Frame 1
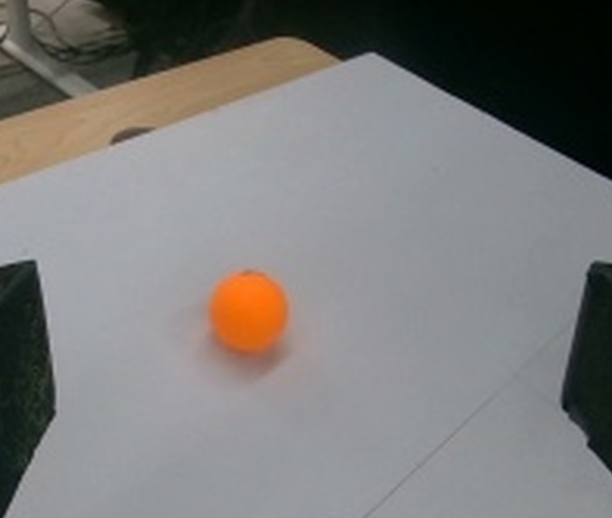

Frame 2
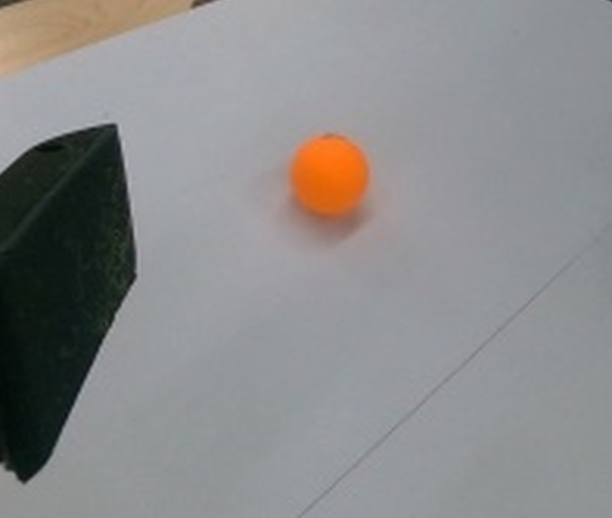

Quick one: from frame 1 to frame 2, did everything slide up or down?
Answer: up
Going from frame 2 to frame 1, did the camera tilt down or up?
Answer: up
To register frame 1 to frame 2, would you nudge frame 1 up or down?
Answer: up
